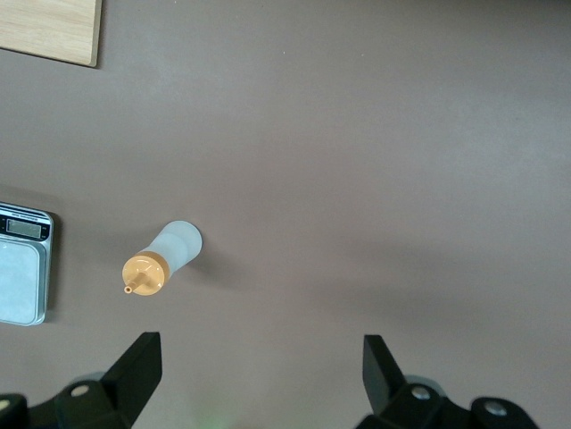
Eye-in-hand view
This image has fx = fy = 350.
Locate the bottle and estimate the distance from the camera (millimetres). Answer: 165,259, 442 millimeters
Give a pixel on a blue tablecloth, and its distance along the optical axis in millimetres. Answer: No blue tablecloth in view, so I can't say.
